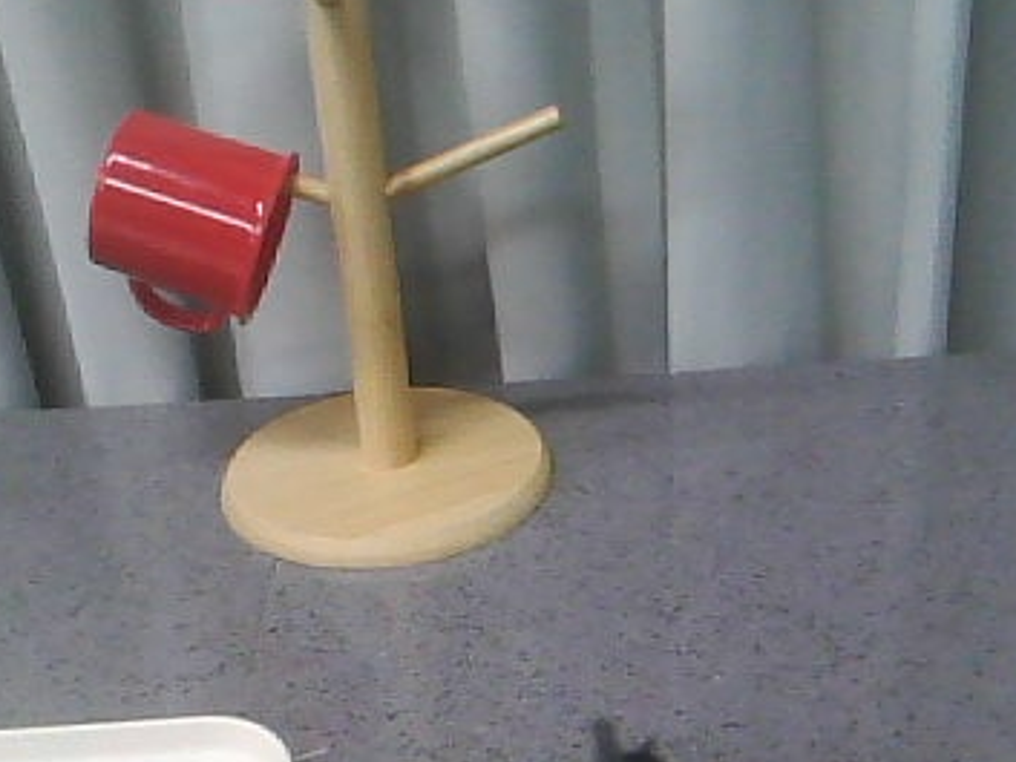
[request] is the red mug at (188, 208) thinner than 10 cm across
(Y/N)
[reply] Y
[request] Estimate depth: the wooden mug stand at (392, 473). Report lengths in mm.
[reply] about 636 mm
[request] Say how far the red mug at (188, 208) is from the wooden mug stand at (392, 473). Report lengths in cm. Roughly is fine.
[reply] about 15 cm
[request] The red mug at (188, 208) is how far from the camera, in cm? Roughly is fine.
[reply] about 55 cm
